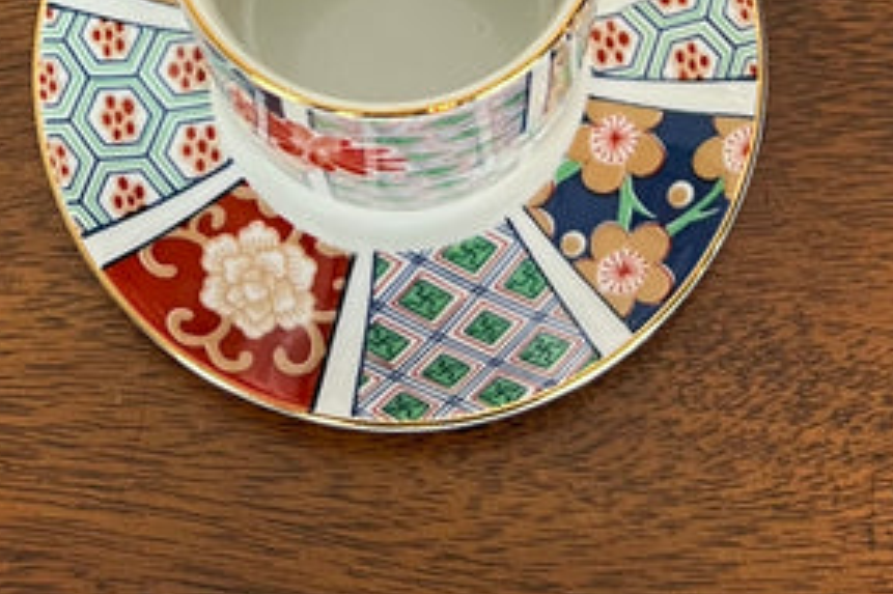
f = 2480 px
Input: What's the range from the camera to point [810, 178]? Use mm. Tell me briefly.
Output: Around 395 mm.
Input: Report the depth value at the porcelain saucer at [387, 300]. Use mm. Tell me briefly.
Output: 379 mm from the camera.
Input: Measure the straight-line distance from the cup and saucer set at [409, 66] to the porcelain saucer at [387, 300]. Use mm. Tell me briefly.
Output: Looks like 36 mm.
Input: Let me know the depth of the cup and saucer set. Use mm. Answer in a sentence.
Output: The camera is 379 mm from the cup and saucer set.
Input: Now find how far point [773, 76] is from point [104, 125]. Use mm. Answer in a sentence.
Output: My estimate is 107 mm.
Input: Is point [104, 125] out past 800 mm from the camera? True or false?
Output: False
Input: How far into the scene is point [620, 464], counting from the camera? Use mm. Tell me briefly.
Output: 383 mm, roughly.
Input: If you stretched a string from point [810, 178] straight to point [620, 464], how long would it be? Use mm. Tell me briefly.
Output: Just about 55 mm.
